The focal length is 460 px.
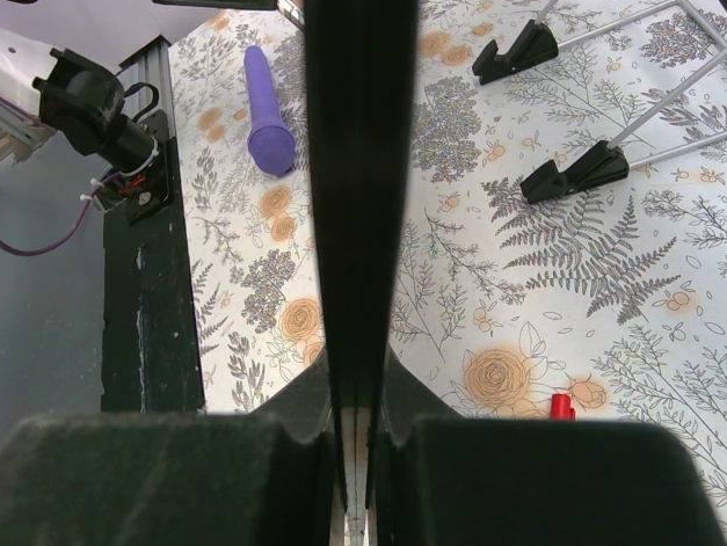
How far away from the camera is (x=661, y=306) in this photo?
28.4 cm

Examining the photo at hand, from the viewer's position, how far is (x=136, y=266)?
1.732 feet

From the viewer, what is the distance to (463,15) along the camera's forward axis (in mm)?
489

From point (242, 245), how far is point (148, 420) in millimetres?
447

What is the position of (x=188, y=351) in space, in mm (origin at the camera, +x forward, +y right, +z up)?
(432, -167, -75)

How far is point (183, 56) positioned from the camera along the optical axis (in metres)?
0.728

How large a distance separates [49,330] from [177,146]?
0.922 ft

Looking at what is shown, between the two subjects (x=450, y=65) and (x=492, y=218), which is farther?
(x=450, y=65)

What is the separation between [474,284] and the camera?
342 mm

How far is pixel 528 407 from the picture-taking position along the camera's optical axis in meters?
0.289

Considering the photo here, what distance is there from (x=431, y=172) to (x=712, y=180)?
0.205 m

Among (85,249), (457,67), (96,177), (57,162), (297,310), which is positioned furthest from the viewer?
(57,162)

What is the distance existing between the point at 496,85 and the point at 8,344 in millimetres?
647

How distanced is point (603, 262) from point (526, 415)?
0.118 m

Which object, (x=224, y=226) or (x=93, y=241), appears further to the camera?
(x=93, y=241)

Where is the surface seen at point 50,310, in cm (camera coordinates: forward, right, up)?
(56.3, -39.2, -4.6)

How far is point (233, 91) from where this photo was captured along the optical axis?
2.011 ft

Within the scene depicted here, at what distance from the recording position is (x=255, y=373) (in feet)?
1.272

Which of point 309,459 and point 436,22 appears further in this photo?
point 436,22

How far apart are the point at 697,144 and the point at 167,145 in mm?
590

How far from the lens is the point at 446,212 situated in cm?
38.2

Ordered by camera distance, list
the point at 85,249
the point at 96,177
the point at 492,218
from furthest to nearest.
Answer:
the point at 96,177
the point at 85,249
the point at 492,218

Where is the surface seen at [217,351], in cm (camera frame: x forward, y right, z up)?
(41.6, -13.4, -7.2)
